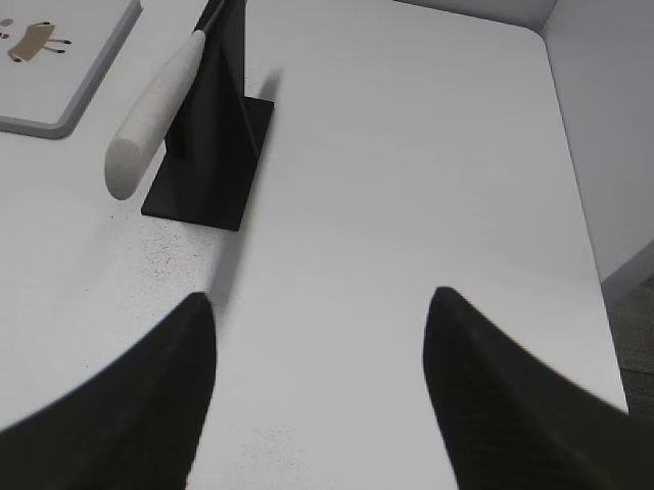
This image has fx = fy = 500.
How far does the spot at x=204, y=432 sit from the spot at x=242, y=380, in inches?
1.5in

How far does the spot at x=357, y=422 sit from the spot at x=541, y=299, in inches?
7.2in

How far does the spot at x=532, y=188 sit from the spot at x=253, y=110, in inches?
10.7in

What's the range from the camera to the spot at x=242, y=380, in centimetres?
33.3cm

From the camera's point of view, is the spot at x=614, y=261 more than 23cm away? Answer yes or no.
Yes

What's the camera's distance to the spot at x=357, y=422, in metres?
0.327m

